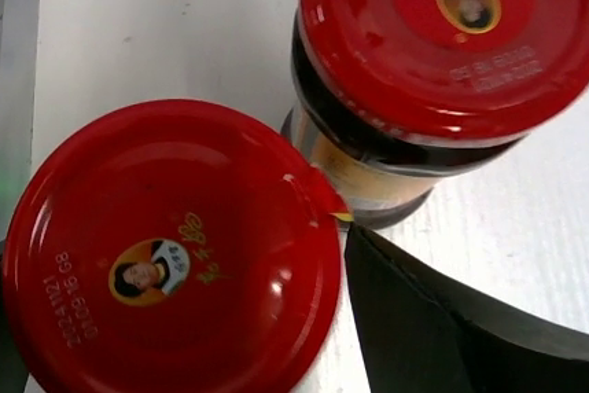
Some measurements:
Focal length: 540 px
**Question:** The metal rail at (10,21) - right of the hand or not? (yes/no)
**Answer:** No

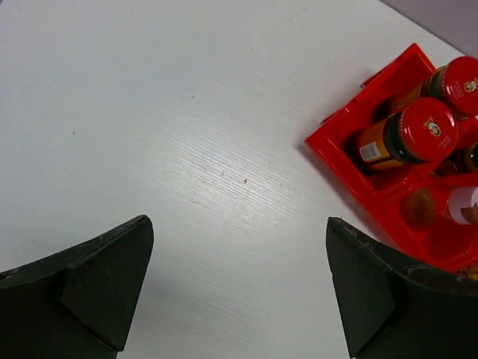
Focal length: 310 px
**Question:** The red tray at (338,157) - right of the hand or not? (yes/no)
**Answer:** Yes

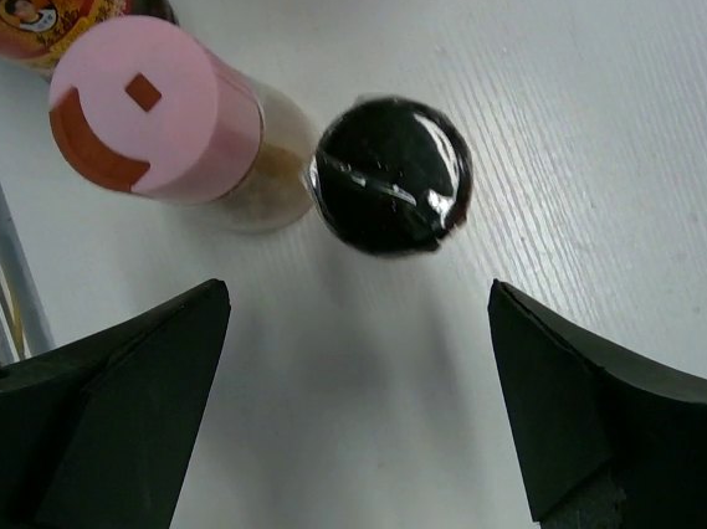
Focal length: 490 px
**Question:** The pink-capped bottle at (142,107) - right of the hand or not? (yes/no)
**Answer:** No

